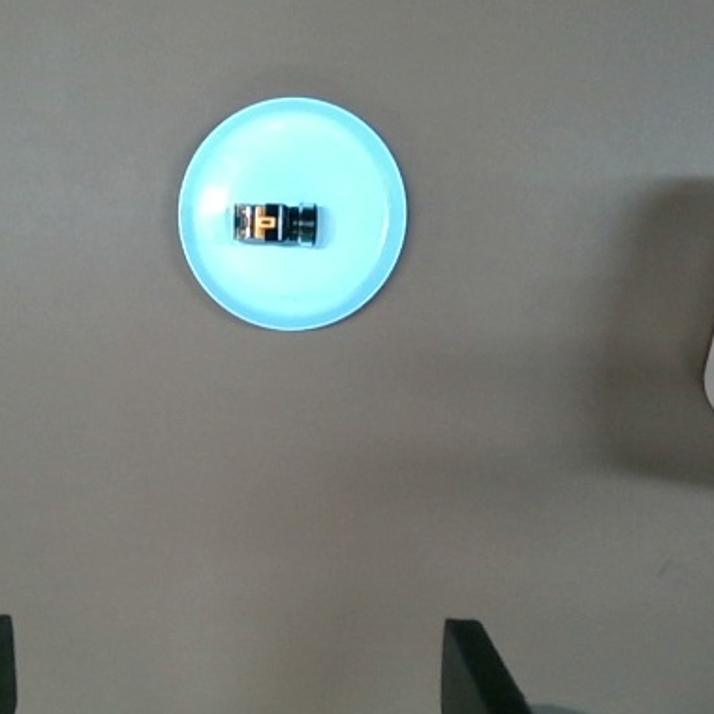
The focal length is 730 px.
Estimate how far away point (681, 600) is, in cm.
65.7
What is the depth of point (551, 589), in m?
0.659
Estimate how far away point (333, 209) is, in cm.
60.4
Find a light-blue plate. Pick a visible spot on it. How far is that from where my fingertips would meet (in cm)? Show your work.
Where the fingertips would meet: pixel (229, 659), depth: about 16.4 cm
Light-blue plate: pixel (292, 151), depth: about 59.4 cm
Ahead = object depth - fingertip depth = 59.4 - 16.4 = 43.0 cm
Right of the fingertips: about 2.5 cm
Down from the fingertips: about -25.2 cm
Total distance = sqrt(ahead^2 + right^2 + down^2) = sqrt(43.0^2 + 2.5^2 + (-25.2)^2) = 49.9 cm
